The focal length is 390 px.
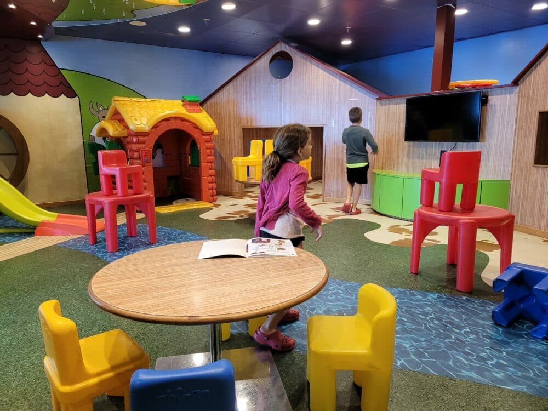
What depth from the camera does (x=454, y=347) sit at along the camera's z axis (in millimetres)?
2498

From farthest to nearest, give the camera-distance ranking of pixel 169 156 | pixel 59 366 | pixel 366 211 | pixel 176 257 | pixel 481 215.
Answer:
1. pixel 169 156
2. pixel 366 211
3. pixel 481 215
4. pixel 176 257
5. pixel 59 366

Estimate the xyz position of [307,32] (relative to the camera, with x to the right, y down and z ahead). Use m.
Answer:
(0.66, -3.39, 7.68)

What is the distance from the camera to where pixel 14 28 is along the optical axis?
631 centimetres

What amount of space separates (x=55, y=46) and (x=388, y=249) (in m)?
7.05

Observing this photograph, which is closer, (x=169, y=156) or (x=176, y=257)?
(x=176, y=257)

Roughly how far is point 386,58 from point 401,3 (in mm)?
4521

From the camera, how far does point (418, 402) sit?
2002 mm

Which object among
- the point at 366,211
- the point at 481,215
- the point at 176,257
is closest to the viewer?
the point at 176,257

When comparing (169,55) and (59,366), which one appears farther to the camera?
(169,55)

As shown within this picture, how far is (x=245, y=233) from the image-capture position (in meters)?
5.38

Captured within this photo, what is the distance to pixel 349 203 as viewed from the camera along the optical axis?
22.2ft

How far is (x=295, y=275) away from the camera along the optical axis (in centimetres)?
178

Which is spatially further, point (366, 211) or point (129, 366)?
point (366, 211)

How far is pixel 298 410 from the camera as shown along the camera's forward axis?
6.47 feet

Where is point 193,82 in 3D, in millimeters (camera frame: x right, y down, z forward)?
(-1911, -2909, 9297)

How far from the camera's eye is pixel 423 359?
238 cm

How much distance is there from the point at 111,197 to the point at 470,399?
405cm

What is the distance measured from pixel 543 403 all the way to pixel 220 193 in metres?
7.47

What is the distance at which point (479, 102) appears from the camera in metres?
5.57

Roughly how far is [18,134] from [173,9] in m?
3.79

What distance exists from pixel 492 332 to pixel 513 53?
702 centimetres

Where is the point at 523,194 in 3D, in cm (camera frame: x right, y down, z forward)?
(329, -14, 519)
